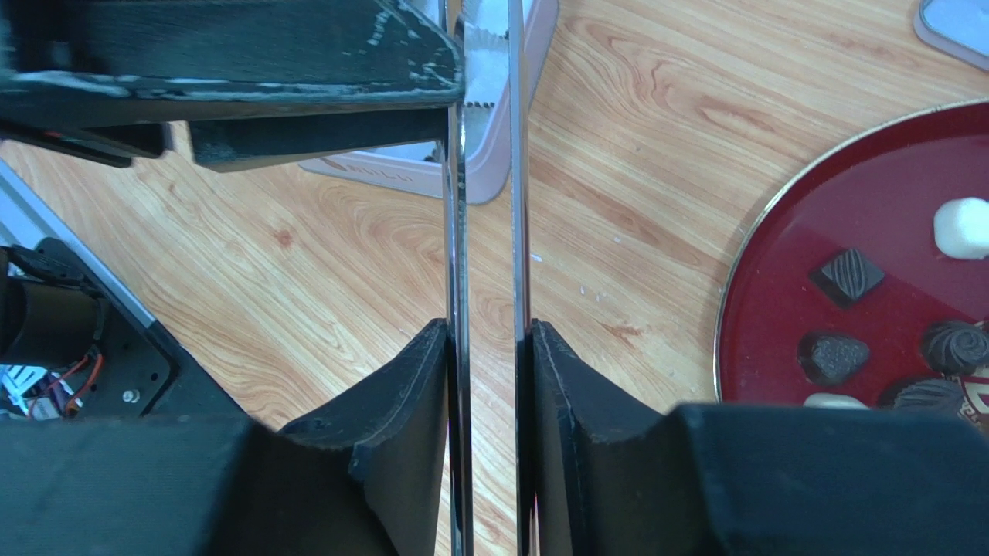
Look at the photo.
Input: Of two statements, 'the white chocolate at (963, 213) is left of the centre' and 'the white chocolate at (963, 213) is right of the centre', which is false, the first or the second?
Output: The first
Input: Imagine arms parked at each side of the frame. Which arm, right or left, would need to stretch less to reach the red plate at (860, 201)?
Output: Right
